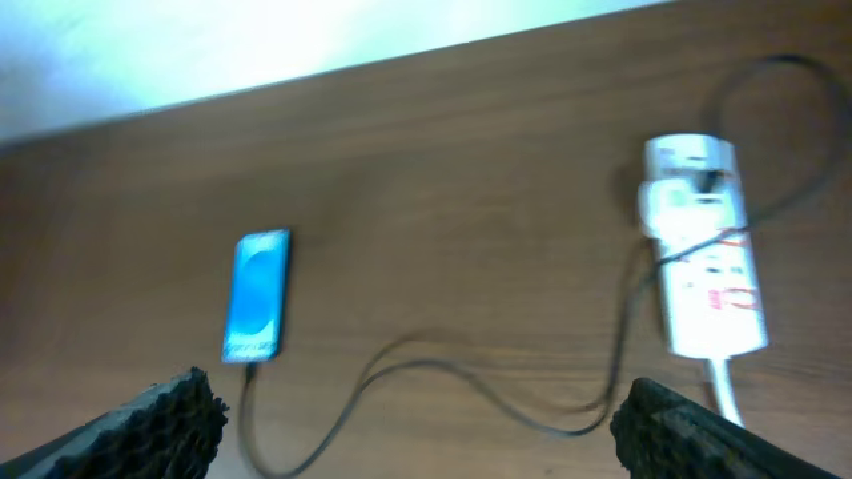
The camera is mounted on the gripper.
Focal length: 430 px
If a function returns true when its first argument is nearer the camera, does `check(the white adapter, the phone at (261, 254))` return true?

yes

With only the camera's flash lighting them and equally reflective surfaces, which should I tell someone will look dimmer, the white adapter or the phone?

the phone

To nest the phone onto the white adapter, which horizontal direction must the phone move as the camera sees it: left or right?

right

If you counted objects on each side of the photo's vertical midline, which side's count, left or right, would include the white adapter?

right

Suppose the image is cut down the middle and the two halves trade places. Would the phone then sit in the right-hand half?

yes

